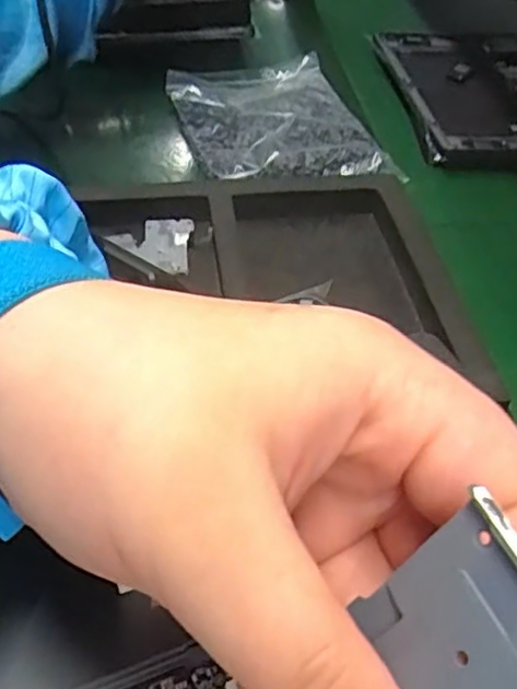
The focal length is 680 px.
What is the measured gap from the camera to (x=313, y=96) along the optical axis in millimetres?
602

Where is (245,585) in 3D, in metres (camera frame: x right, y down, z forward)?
(-0.002, 0.036, 0.099)

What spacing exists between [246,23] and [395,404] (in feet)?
2.159

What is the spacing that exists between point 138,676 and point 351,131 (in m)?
0.481

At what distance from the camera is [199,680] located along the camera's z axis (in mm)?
155

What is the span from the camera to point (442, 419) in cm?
11.4

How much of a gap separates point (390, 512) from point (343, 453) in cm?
2.4

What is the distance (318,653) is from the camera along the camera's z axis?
99 millimetres

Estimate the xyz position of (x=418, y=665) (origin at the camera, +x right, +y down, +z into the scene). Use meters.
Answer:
(0.026, 0.052, 0.106)

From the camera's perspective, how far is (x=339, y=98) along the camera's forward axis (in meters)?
0.604

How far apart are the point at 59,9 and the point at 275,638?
47.6 centimetres

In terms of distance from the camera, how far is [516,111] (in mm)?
599

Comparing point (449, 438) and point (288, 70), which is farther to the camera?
point (288, 70)

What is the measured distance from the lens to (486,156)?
566 millimetres

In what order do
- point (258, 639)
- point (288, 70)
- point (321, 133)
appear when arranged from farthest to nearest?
point (288, 70) → point (321, 133) → point (258, 639)

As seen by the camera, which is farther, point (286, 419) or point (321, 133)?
point (321, 133)

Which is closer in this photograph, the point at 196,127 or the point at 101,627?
the point at 101,627

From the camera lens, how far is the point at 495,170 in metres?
0.564

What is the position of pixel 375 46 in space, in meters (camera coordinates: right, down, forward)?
(0.116, -0.293, 0.688)

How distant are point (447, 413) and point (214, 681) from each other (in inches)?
3.46

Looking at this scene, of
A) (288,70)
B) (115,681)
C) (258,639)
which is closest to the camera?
(258,639)

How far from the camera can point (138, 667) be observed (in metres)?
0.158
